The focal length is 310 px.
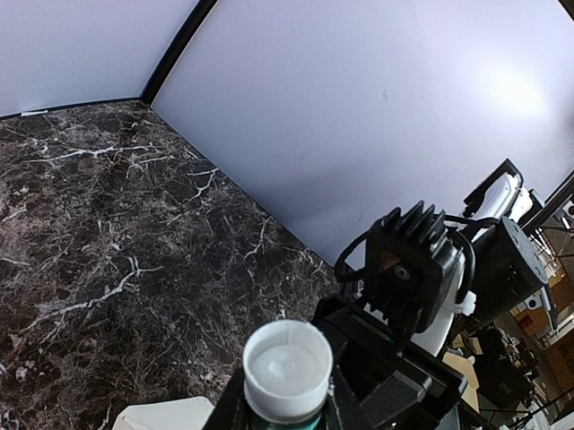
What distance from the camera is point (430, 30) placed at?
0.554m

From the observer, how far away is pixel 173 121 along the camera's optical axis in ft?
2.660

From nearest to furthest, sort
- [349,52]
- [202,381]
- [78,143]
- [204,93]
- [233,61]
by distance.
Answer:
[202,381]
[78,143]
[349,52]
[233,61]
[204,93]

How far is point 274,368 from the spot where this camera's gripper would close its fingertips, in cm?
3.1

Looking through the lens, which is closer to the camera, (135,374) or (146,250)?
(135,374)

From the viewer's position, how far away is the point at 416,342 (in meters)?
0.165

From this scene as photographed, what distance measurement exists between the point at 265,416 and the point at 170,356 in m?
0.319

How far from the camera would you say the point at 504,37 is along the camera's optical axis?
499 millimetres

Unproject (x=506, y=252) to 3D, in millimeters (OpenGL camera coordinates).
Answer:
(141, -22, -155)

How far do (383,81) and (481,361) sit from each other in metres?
3.428

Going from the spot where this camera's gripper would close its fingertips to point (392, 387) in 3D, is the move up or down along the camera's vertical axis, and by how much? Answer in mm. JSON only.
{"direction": "down", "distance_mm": 25}

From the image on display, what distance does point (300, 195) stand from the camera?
784 millimetres

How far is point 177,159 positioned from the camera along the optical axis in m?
0.647

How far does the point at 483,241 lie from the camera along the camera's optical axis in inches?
6.92

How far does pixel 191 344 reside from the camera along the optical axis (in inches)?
14.41

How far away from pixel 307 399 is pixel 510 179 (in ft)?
1.427

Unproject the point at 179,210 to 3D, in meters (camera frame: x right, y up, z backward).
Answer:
(-0.181, 0.010, -0.539)

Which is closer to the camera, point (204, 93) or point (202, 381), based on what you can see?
point (202, 381)

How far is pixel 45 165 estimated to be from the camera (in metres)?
0.384

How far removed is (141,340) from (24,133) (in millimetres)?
398

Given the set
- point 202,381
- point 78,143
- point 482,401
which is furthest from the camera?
point 482,401

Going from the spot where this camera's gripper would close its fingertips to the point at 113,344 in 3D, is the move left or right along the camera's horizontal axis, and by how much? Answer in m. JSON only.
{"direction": "left", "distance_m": 0.191}

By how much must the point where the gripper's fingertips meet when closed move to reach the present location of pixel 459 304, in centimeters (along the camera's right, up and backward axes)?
(11.4, -0.3, -7.8)

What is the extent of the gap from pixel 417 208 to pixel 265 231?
0.569 meters

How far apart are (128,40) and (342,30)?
48.8 cm

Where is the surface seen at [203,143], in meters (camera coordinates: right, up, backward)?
(-0.208, 0.198, -0.808)

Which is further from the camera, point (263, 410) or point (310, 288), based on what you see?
point (310, 288)
